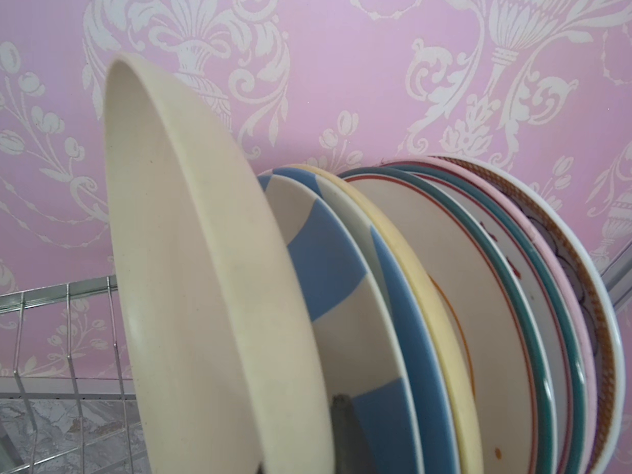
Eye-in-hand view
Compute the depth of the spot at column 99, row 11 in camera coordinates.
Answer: Seen from the camera, the spot at column 99, row 11 lies at a depth of 26.4 centimetres.
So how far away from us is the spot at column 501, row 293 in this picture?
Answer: Judging by eye, the spot at column 501, row 293 is 13.7 centimetres from the camera.
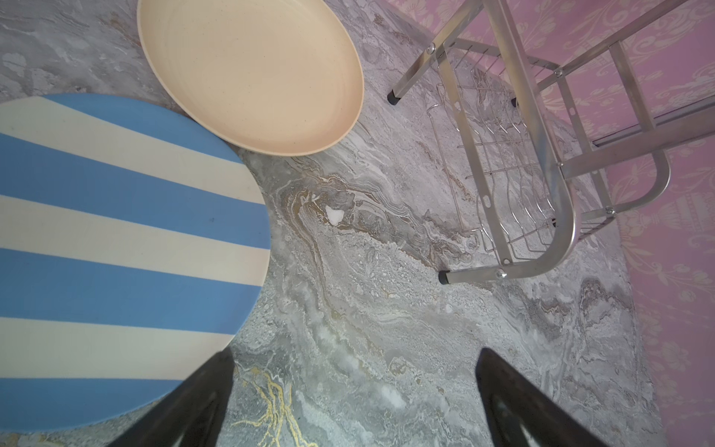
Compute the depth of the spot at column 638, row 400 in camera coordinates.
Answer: Seen from the camera, the spot at column 638, row 400 lies at a depth of 46.9 centimetres.
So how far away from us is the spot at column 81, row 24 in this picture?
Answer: Judging by eye, the spot at column 81, row 24 is 19.6 centimetres from the camera.
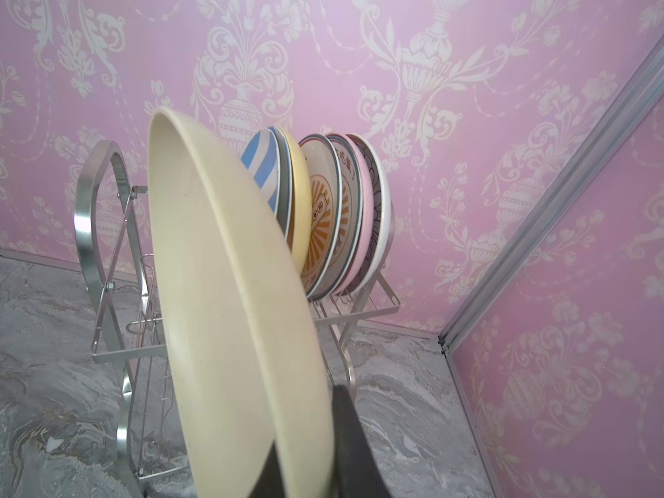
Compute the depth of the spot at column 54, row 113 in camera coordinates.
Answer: Seen from the camera, the spot at column 54, row 113 lies at a depth of 47.5 centimetres.
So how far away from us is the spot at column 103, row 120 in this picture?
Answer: Judging by eye, the spot at column 103, row 120 is 48.4 centimetres from the camera.
